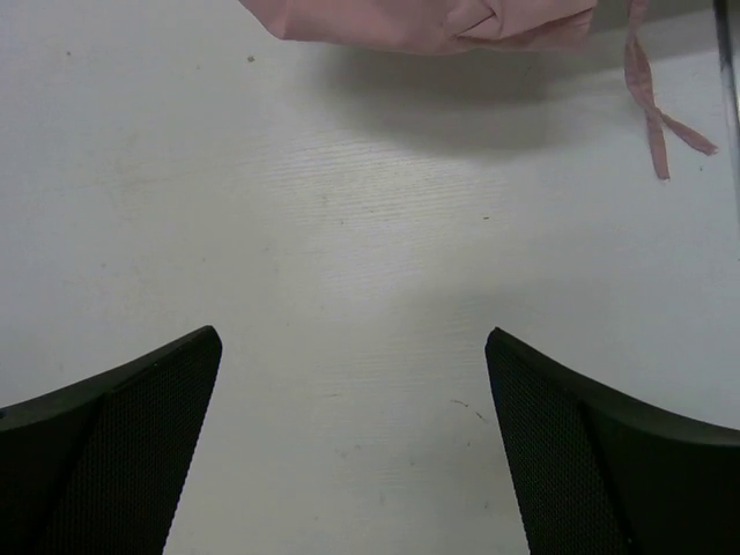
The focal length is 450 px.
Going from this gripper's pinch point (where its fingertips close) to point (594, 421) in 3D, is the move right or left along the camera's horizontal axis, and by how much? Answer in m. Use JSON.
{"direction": "right", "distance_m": 0.046}

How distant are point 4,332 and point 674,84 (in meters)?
0.691

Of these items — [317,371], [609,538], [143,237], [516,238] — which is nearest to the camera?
[609,538]

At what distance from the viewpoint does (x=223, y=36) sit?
432mm

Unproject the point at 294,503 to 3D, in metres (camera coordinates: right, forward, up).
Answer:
(-0.072, 0.428, -0.208)

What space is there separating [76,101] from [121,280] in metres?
0.194

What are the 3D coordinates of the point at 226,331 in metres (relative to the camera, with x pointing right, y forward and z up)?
(-0.140, 0.438, -0.045)

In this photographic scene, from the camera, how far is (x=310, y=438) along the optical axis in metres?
0.422

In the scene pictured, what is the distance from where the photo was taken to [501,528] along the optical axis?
392 millimetres

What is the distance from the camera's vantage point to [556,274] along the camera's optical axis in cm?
37.8

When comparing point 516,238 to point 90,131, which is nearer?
point 516,238

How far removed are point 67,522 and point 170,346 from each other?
5.1 cm

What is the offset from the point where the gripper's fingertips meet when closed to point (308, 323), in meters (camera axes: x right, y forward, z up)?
(-0.051, 0.272, -0.019)

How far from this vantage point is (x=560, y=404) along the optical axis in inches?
3.66

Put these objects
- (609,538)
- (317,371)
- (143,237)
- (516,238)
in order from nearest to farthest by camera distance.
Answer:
(609,538) < (516,238) < (317,371) < (143,237)

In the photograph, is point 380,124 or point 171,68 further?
point 171,68

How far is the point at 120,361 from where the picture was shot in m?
0.462

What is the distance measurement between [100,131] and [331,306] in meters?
0.304

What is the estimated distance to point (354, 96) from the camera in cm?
40.9

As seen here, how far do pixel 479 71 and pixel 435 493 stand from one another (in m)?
0.372

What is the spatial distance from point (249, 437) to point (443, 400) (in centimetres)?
19.0

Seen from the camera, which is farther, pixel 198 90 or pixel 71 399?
pixel 198 90

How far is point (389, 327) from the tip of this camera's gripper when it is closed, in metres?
0.259

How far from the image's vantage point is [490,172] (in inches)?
15.25

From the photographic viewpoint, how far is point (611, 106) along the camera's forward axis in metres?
0.368

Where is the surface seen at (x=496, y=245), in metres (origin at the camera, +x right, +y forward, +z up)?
(0.108, 0.387, 0.033)

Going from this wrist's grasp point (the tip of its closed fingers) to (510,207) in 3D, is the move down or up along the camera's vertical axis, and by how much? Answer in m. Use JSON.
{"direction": "up", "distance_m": 0.082}
